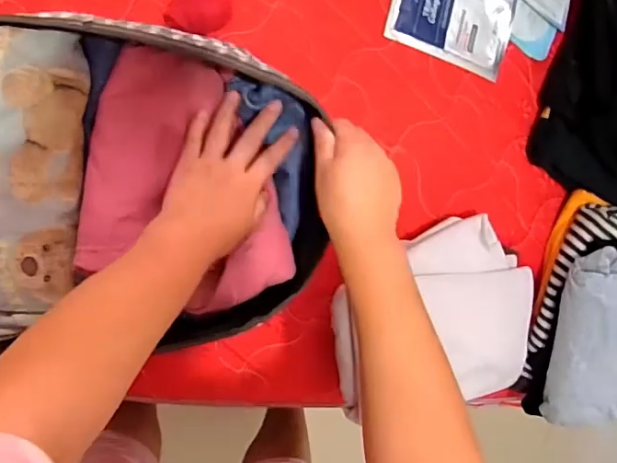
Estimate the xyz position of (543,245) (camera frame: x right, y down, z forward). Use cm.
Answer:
(35.1, 1.7, 78.2)

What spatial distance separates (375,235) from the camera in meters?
0.476

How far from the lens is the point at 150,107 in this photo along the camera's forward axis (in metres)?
0.516

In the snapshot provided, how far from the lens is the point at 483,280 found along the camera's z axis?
70.8cm

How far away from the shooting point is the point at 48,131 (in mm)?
488

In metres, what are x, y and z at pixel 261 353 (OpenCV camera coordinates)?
(-0.059, 0.158, 0.723)

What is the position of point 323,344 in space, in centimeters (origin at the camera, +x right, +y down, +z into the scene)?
(2.3, 14.6, 73.2)

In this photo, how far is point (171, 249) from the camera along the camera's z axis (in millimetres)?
436

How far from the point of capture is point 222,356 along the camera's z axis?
71.6 centimetres

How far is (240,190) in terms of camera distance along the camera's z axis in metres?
0.512

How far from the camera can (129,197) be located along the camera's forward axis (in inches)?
20.73

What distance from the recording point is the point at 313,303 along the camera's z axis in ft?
2.365
